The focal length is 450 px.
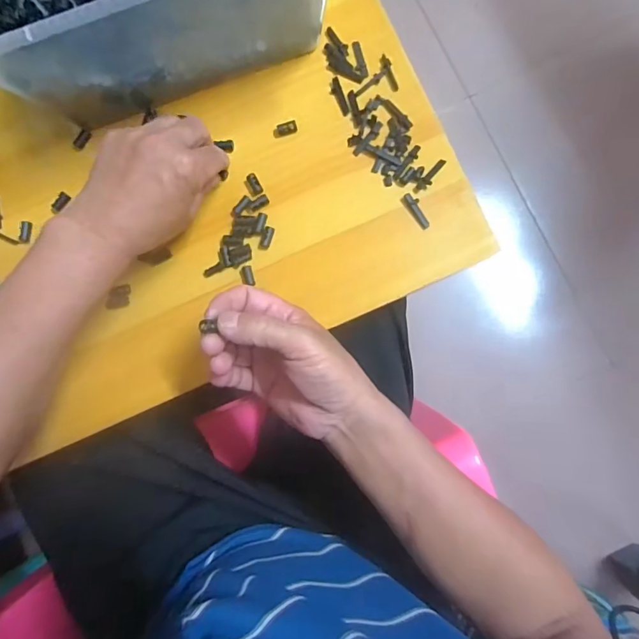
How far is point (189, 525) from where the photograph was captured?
46.9 cm

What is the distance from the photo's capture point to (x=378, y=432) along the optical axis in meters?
0.314

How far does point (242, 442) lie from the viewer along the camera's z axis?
591 mm

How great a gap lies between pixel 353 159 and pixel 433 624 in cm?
37.5

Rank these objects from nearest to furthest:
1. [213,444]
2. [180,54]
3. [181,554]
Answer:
[180,54] → [181,554] → [213,444]

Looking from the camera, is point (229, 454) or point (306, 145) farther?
point (229, 454)

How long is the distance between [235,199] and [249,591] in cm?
33.3

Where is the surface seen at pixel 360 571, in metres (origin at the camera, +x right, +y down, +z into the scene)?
(0.034, 0.208, 0.375)

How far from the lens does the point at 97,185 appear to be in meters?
0.329

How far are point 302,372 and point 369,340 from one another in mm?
161

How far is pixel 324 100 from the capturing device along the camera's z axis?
0.421 metres

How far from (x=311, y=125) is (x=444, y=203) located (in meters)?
0.142

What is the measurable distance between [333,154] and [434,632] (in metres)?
0.386

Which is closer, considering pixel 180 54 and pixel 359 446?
pixel 359 446

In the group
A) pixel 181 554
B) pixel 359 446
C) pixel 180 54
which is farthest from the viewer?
pixel 181 554

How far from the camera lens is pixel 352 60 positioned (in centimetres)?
42.2

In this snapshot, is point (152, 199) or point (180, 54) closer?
point (152, 199)

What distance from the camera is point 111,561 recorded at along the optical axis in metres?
0.465

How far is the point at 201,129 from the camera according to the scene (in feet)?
1.210

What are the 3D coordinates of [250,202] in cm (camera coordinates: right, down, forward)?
(-6.2, -10.6, 41.3)

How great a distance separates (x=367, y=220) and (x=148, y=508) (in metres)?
0.370

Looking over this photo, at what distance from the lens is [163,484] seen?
1.569 ft

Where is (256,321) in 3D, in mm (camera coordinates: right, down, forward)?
(-41, 1, 298)
